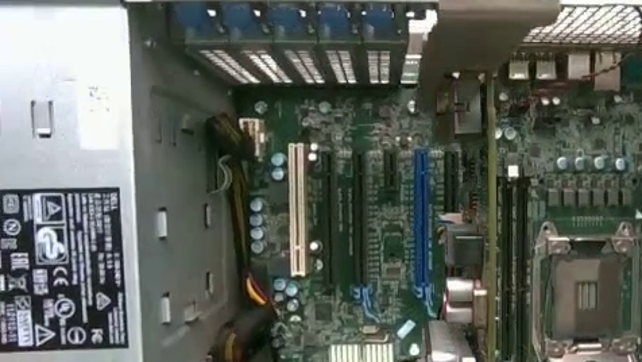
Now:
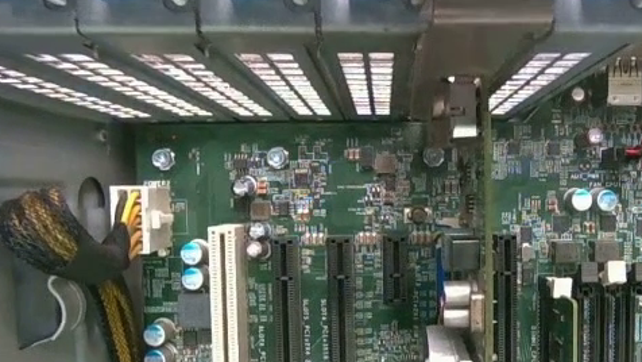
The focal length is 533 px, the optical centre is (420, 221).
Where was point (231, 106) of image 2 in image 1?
[306, 76]
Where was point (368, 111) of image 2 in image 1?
[377, 81]
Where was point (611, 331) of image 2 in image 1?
[514, 210]
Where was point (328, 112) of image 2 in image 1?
[355, 81]
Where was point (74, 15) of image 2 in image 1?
[272, 37]
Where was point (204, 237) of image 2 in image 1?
[284, 150]
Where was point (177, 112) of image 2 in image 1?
[274, 80]
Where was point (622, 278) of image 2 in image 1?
[516, 174]
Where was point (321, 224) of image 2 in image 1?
[349, 146]
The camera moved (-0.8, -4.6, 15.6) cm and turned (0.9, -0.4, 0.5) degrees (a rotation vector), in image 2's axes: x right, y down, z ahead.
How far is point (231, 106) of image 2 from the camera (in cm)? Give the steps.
Match in image 1: (306, 76)
Lens distortion: small
Without the rotation = (306, 76) rotated by (-0.9, 0.4, -0.5) degrees = (309, 86)
Shift in x = 309 - 231 = 78 px
Pixels from centre = 309 - 420 = -111 px
Depth = (focal length * move right - pixels from centre * move ahead) / shift = (533 * (-0.8) - (-111) * 15.6) / 78 = (-426.4 - (-1731.6)) / 78 = 1305.2 / 78 = 16.7 cm
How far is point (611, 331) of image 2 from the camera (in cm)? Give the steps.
Match in image 1: (514, 210)
Lens distortion: small
Without the rotation = (514, 210) rotated by (-0.9, 0.4, -0.5) degrees = (518, 218)
Shift in y = 218 - 331 = -113 px
Pixels from centre = 218 - 221 = -3 px
Depth = (focal length * move down - pixels from centre * move ahead) / shift = (533 * (-4.6) - (-3) * 15.6) / (-113) = (-2451.8 - (-46.8)) / (-113) = -2405 / (-113) = 21.3 cm
